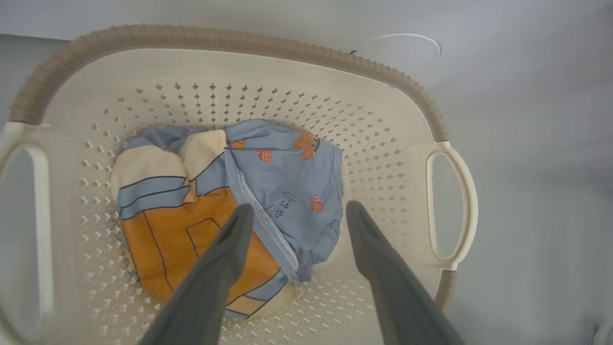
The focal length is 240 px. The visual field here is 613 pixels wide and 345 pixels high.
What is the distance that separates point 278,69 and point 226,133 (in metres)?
0.104

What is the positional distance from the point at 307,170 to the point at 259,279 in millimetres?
125

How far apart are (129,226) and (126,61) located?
0.404 ft

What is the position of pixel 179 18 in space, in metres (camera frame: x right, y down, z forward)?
(-0.094, -0.114, 0.176)

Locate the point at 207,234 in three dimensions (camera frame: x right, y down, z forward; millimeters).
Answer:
(-90, 62, 222)

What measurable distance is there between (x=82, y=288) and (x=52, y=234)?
0.041m

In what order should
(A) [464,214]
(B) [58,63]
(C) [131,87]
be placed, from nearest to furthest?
(B) [58,63] → (C) [131,87] → (A) [464,214]

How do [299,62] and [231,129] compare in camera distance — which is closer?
[299,62]

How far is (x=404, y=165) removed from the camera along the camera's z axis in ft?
0.779

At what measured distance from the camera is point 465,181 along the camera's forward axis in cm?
19.5

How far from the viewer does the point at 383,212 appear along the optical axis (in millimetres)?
260

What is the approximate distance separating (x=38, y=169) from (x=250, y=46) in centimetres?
12.7

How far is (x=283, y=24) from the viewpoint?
0.188m

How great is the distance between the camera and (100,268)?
153mm

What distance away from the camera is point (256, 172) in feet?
0.806

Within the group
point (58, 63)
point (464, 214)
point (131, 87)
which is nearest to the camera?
point (58, 63)

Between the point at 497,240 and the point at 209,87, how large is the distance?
584 mm

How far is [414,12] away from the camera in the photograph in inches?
6.90

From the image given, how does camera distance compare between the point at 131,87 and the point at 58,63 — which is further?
the point at 131,87

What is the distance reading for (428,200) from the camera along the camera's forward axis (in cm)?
21.6

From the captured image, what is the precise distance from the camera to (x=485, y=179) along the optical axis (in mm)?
467

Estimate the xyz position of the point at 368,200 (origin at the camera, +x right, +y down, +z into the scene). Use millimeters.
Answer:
(76, 38, 279)

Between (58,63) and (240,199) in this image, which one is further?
(240,199)
